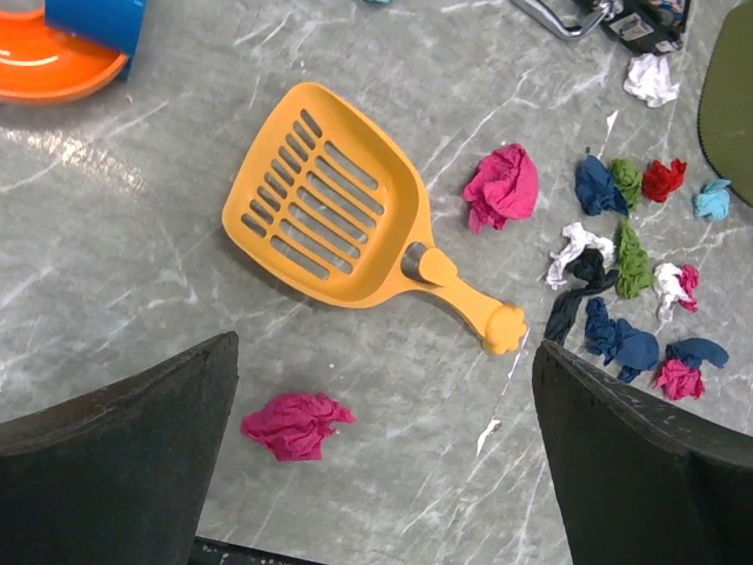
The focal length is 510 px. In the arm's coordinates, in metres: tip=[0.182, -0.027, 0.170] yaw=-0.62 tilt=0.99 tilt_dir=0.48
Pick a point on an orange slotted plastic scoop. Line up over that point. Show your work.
Orange slotted plastic scoop: pixel (327, 205)
Going straight down, the gripper lands at: (229, 302)
Offset right in the picture ≈ 0.058 m
Offset up in the picture ≈ 0.058 m
Picture right, in the arm's axes = (cos(yaw), sin(yaw)) = (cos(-0.62), sin(-0.62)) = (0.814, -0.581)
Picture up, in the arm's axes = (-sin(yaw), cos(yaw)) = (0.581, 0.814)
Move = offset right * picture right + offset up * picture up = 0.058 * (0.814, -0.581) + 0.058 * (0.581, 0.814) = (0.081, 0.014) m
New position = tip + move = (0.182, -0.027) + (0.081, 0.014) = (0.263, -0.013) m
Length of the move = sqrt(0.081^2 + 0.014^2) = 0.082 m
Already lined up (within 0.02 m)? 0.082 >= 0.02, so no
